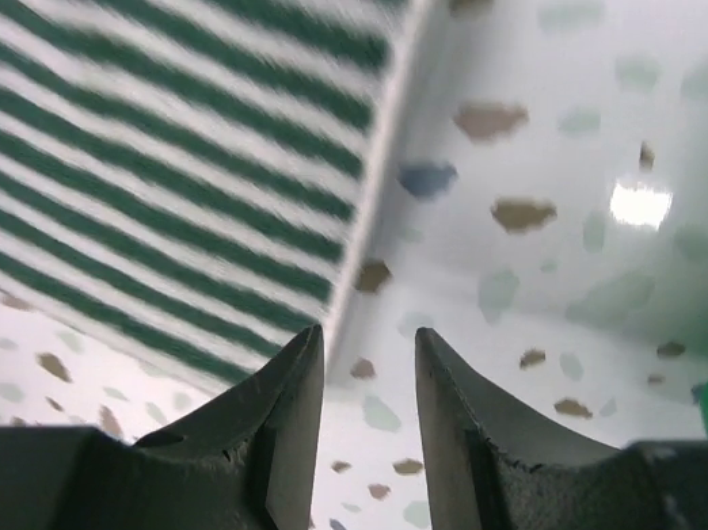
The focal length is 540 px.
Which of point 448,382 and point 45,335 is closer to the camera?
point 448,382

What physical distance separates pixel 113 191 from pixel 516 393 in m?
0.174

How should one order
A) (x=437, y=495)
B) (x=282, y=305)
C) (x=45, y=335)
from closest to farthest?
1. (x=437, y=495)
2. (x=282, y=305)
3. (x=45, y=335)

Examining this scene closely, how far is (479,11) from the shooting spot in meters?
0.146

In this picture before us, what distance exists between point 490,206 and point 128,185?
139mm

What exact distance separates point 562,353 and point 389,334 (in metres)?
0.062

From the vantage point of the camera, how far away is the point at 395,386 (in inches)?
8.29

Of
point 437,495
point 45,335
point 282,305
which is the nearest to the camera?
point 437,495

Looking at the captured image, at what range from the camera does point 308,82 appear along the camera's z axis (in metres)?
0.171

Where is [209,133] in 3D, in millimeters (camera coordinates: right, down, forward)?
(-51, -46, 190)

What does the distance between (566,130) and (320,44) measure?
7.8cm

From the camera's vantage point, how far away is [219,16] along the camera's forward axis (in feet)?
0.561

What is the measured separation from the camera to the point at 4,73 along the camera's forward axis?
208mm

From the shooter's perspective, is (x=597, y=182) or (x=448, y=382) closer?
(x=448, y=382)

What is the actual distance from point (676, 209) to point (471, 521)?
125 millimetres

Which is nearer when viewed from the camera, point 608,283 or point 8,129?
point 608,283

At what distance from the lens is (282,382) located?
10.0 cm

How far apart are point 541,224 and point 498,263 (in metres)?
0.019

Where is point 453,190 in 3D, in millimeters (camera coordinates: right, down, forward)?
(32, -24, 170)

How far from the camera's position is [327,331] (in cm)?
21.0

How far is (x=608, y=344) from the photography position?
17.4 cm

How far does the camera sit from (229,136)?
18.8 cm

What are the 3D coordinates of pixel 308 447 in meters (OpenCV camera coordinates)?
(-0.010, 0.039, 0.114)
